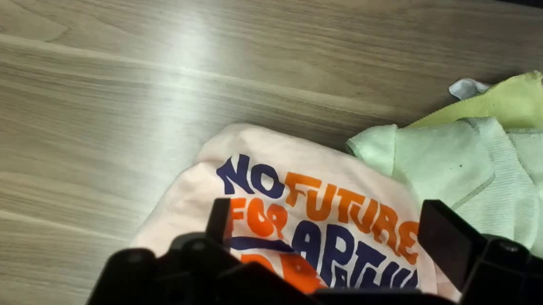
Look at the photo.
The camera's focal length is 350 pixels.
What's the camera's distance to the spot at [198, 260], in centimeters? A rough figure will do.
Estimated at 11 cm.
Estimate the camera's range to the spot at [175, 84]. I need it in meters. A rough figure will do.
Around 0.33 m.
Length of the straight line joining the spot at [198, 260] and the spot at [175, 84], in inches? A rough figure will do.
Close to 10 in.
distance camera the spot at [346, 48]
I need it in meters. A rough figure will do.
The spot at [346, 48] sits about 0.33 m away.
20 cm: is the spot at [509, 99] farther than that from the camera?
yep
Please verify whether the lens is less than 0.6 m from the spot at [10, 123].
yep
